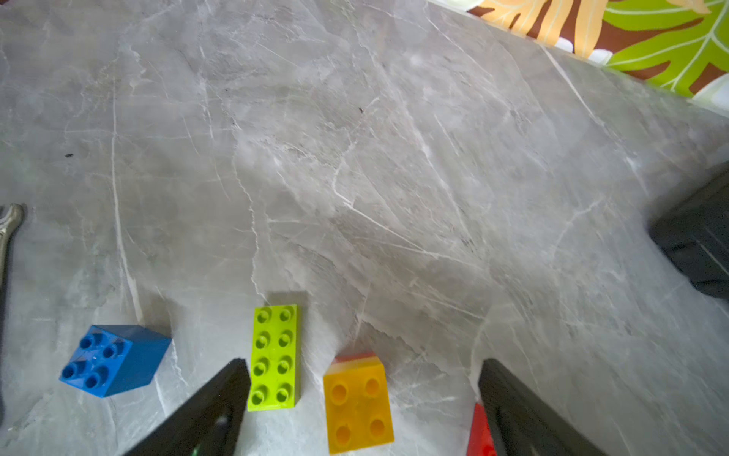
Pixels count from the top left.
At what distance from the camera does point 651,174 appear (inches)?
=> about 10.6 inches
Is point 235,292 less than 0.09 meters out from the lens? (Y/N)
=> N
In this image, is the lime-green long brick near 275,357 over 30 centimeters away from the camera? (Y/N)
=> N
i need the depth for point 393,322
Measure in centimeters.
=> about 21.2 centimeters
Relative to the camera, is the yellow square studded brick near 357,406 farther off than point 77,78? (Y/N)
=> N
